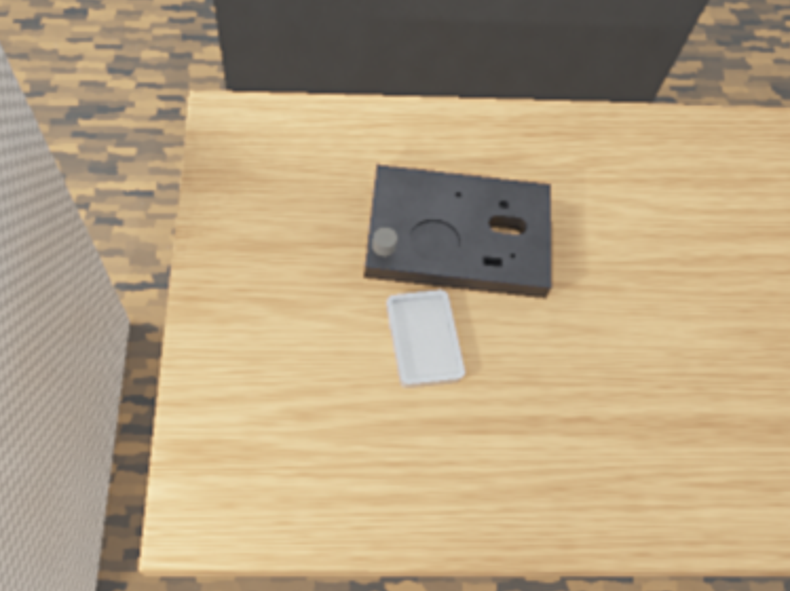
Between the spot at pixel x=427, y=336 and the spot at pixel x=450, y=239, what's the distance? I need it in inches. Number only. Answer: 4.5
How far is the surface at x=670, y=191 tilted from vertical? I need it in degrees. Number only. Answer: 90
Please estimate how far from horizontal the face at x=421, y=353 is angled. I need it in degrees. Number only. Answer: 0
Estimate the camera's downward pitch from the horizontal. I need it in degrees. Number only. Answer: 60
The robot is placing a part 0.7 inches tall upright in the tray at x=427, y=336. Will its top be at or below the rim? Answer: no
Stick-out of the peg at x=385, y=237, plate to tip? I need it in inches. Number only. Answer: 0.6
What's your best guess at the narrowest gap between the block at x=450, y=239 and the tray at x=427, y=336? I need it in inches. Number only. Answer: 0.4
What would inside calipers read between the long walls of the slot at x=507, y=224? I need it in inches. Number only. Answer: 0.9
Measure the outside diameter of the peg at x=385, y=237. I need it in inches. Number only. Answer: 1.0
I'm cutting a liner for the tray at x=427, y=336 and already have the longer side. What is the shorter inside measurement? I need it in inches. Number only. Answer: 2.1
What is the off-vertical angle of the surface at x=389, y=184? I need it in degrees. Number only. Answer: 90
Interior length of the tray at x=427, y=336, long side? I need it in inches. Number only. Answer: 3.6
